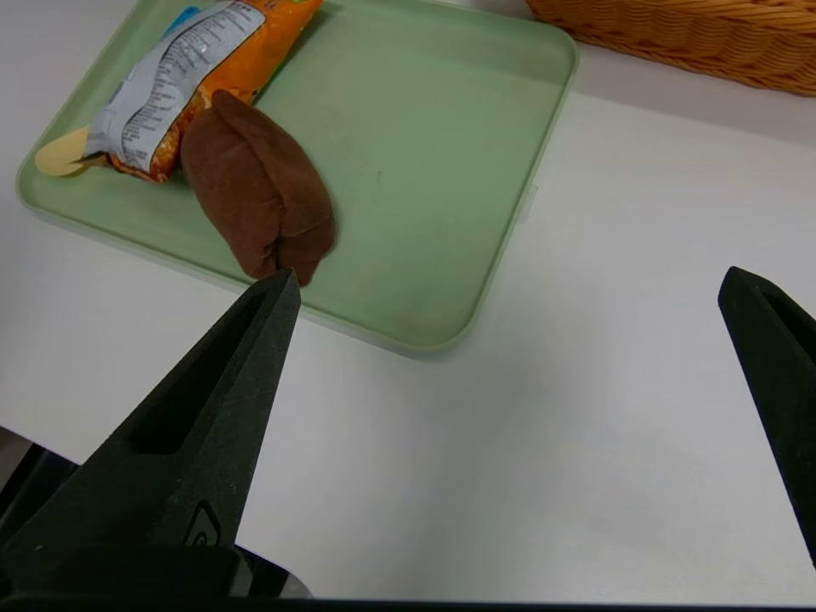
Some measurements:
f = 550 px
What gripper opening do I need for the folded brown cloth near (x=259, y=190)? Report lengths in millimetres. about 74 millimetres
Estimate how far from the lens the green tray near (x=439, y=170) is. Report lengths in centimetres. about 38.9 centimetres
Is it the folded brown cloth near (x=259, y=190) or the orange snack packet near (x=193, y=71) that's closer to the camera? the folded brown cloth
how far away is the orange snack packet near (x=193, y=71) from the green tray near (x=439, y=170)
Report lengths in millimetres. about 183 millimetres
